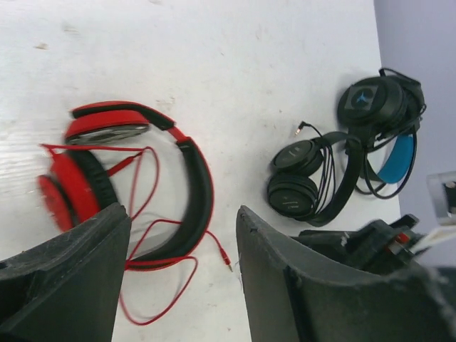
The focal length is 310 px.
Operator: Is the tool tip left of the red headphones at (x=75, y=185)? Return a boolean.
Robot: false
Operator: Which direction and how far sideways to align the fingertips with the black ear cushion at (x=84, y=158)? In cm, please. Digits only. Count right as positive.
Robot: -8.9
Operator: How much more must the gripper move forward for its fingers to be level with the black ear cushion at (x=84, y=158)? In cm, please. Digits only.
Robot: 10.0
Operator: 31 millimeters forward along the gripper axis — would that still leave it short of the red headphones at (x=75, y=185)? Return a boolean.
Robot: true
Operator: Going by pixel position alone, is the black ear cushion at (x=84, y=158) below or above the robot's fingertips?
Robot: above
